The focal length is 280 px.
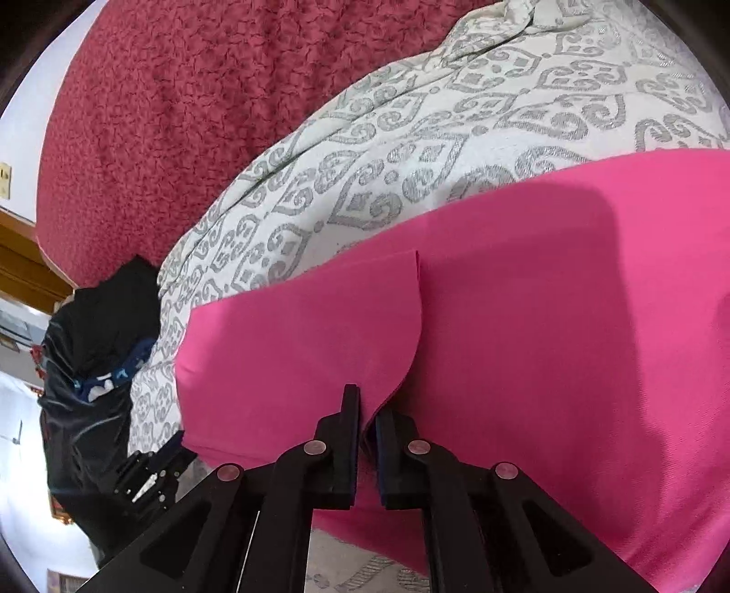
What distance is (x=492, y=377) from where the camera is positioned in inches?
3.74

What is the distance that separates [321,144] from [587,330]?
277 millimetres

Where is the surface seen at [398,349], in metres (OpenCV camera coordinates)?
(0.013, 0.014, 0.113)

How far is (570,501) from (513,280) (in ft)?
0.295

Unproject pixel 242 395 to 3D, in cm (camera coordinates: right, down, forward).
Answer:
(-8.3, 5.4, 17.2)

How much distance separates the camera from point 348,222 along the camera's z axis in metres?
0.194

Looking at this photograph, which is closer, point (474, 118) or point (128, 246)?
point (474, 118)

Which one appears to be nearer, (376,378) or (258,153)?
(376,378)

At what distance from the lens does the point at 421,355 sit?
0.112 m

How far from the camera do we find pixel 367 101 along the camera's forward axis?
0.749 feet

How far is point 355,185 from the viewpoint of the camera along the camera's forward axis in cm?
20.2

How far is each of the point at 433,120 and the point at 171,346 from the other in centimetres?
45.5

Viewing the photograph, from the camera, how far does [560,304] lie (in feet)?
0.285

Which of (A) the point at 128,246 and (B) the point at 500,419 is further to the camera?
(A) the point at 128,246

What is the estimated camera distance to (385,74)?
222mm

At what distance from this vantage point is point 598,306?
7.7 centimetres

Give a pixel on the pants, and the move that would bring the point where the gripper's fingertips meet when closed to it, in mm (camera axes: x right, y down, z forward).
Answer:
[524,297], offset (60, -43, -33)

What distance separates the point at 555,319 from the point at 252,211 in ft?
1.017
